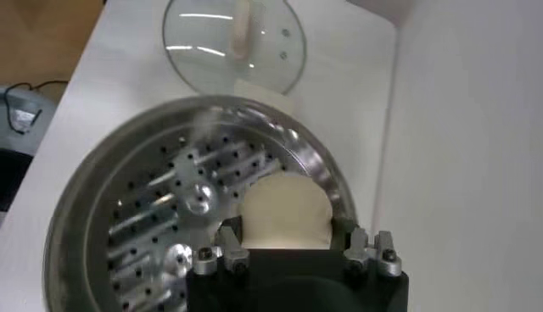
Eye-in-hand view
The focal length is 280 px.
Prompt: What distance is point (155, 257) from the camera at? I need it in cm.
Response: 31

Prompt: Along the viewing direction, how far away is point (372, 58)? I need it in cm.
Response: 62

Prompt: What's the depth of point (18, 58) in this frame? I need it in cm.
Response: 106

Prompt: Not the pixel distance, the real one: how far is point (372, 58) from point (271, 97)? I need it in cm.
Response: 40

